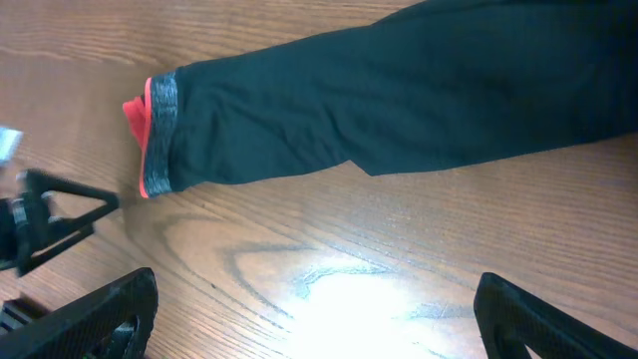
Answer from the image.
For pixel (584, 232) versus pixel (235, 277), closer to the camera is pixel (584, 232).
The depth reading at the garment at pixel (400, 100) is 322 mm.
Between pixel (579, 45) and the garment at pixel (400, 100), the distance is 153 mm.
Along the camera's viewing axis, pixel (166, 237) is 409 mm out.
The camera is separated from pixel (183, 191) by 409 mm.
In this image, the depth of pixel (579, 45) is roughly 273 mm.
